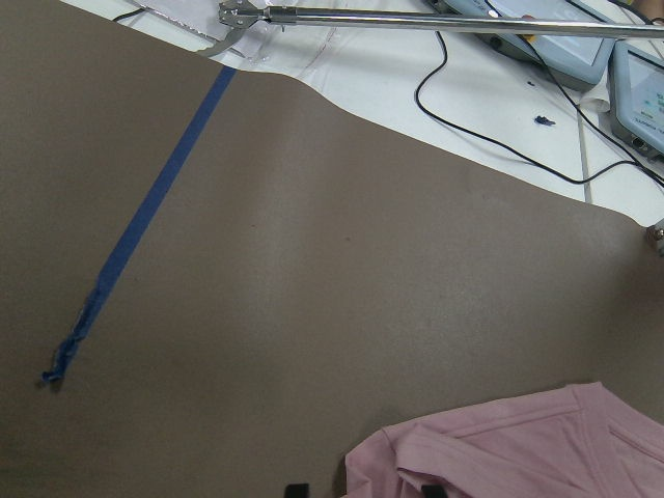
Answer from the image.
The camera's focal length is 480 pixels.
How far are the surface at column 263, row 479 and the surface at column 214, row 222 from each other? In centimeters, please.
Around 14.7 centimeters, point to point.

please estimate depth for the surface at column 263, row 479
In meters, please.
Somewhere near 0.228 meters.

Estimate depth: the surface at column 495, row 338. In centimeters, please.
Approximately 30.6 centimeters.

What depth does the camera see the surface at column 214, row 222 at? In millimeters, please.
Depth: 293 millimeters.

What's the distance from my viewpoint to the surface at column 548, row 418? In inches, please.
Approximately 11.3 inches.

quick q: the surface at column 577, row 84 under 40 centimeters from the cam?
no

